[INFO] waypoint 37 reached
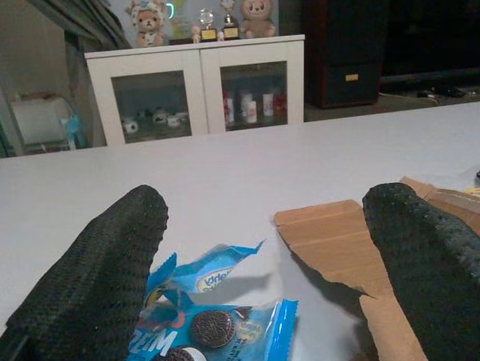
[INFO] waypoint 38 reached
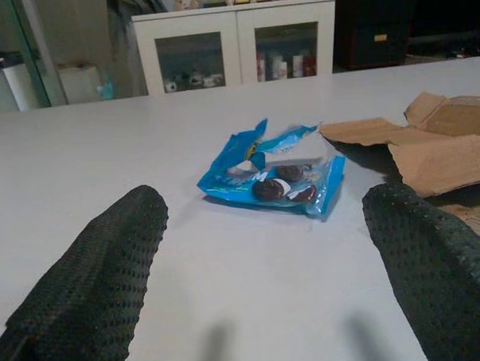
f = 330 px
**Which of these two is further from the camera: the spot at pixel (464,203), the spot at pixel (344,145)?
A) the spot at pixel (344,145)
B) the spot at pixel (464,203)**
A

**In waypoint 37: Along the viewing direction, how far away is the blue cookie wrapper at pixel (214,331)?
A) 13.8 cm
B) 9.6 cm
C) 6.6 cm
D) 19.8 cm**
D

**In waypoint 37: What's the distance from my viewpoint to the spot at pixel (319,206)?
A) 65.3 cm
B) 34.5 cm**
B

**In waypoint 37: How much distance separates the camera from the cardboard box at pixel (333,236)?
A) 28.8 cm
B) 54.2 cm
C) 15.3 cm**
A

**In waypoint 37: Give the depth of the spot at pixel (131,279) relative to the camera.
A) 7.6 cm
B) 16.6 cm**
A

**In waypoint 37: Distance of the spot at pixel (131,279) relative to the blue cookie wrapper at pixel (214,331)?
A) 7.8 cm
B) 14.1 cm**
B

